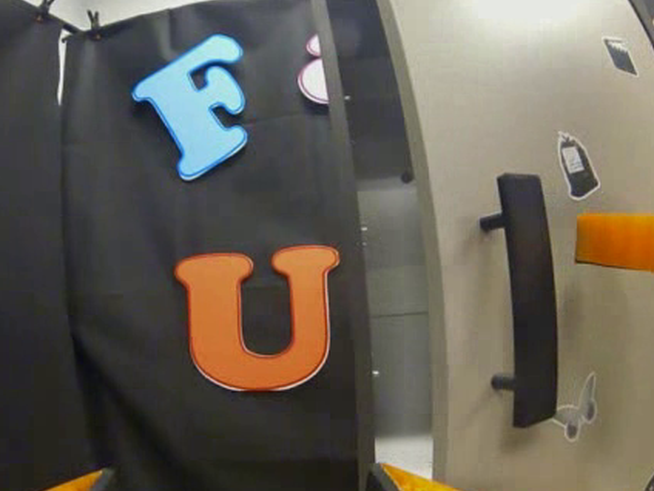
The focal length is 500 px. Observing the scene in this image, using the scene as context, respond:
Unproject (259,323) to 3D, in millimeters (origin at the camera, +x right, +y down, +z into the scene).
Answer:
(-113, 152, 831)

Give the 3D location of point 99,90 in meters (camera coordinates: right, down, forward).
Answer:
(-0.498, -0.404, 0.973)

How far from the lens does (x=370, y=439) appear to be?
37.5 cm

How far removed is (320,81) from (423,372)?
0.676 m

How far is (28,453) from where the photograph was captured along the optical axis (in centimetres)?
68.3

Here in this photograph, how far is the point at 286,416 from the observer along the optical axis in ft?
2.630

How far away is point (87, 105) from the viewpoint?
96.1 cm

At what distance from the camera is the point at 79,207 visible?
2.964 feet

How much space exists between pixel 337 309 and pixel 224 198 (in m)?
0.317

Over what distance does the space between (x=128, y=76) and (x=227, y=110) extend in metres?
0.267

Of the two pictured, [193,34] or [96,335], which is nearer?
[96,335]

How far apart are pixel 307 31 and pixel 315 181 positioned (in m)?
0.424

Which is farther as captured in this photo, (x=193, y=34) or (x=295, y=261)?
(x=193, y=34)

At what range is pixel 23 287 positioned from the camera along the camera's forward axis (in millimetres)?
763

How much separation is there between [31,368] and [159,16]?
952 mm

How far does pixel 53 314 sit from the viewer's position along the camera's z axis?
2.670 feet

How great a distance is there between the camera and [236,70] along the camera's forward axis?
3.222ft

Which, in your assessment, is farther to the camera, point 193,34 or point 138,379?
point 193,34

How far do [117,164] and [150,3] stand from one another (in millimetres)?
1006

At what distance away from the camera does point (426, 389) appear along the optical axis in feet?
2.039

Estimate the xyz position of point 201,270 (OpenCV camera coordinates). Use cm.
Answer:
(-22.3, 5.1, 85.7)
